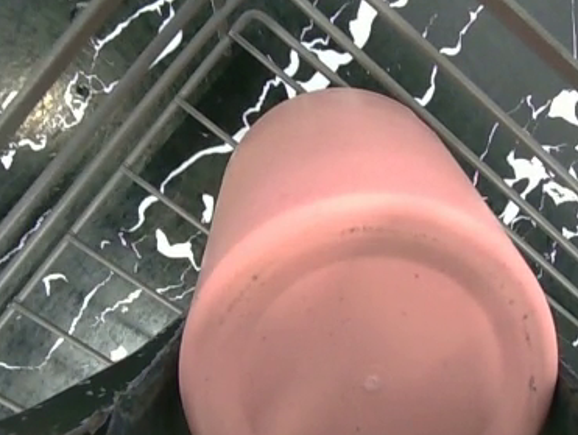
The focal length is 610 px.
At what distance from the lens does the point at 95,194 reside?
0.795ft

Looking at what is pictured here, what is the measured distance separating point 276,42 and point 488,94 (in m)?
0.091

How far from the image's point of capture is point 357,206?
0.096 meters

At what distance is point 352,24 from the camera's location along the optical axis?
0.800 ft

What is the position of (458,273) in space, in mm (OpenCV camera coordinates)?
(27, 9, 95)

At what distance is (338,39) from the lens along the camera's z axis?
24.2cm

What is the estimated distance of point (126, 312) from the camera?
24.9cm

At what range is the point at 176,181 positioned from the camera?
0.245m

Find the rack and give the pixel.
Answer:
[134,84]

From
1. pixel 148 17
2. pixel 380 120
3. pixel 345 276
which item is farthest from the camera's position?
pixel 148 17

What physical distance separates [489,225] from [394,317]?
0.023 m

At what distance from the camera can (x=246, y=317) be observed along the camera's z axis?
9.8cm

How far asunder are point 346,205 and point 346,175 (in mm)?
11

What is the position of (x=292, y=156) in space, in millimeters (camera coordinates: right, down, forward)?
(1, -13, 129)

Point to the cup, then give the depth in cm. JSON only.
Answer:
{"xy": [363, 340], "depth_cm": 9.8}

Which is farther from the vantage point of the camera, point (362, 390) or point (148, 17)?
point (148, 17)

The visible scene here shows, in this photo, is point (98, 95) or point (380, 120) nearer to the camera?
point (380, 120)

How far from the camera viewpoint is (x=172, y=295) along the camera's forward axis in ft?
0.821

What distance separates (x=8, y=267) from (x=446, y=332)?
19.3 cm
